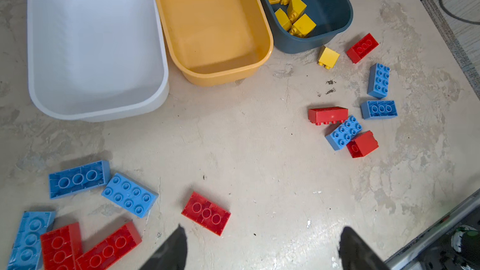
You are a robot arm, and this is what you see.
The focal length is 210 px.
If the arm must grab whichever item is horizontally nearer the right edge of the image, which does it take, the yellow brick at (x=327, y=57) or the lone red brick at (x=206, y=213)?
[a] the yellow brick
[b] the lone red brick
a
Going left to right through the image, is the lone red brick at (x=206, y=213) the first of the yellow brick at (x=327, y=57) and the lone red brick at (x=206, y=213) you would count?
[a] yes
[b] no
a
